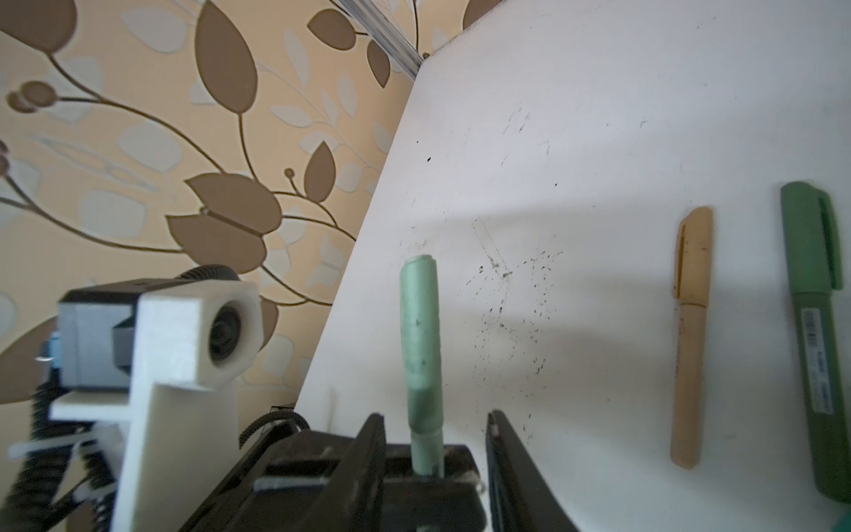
- The tan pen at [692, 264]: left or right of the hand?
a) right
b) left
- a
- How far must I push the gripper forward so the fingertips line up with the tan pen at [692, 264]?
a) 20.1 centimetres
b) 9.7 centimetres
c) 4.7 centimetres
- b
